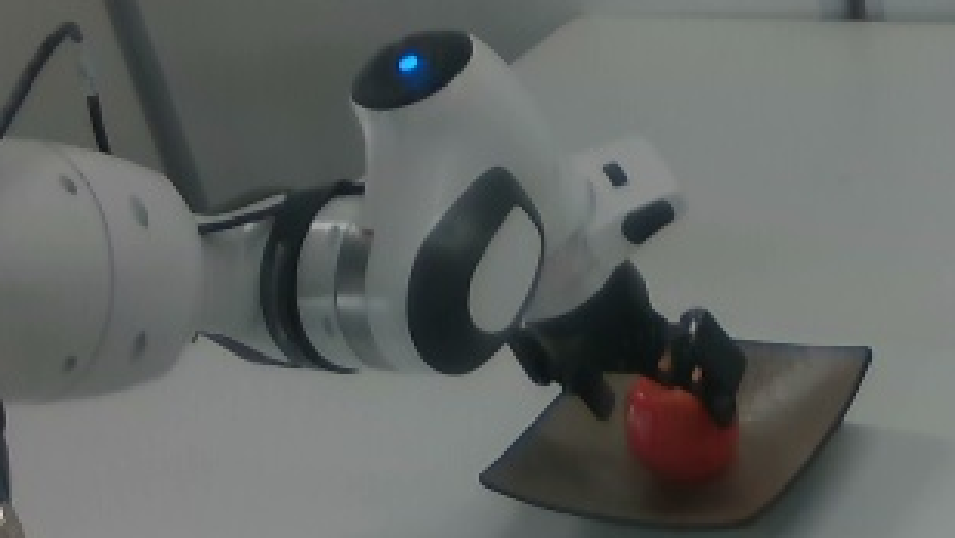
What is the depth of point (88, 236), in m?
0.74
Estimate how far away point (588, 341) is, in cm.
111.6
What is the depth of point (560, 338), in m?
1.12
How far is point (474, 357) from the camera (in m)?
0.98
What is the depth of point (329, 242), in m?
0.97
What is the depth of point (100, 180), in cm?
75.6
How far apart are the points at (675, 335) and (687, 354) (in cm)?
1.4
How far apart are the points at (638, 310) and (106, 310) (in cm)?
42.7
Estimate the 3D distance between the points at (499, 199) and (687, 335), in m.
0.20
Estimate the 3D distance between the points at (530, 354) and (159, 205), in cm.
44.2
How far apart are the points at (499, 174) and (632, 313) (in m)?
0.17
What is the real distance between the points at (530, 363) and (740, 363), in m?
0.14
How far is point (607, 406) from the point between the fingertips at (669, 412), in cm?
4.5
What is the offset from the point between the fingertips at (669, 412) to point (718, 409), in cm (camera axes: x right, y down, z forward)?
3.2, -0.2, -4.3
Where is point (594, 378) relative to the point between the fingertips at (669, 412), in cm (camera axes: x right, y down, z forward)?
-4.9, -2.3, 0.1
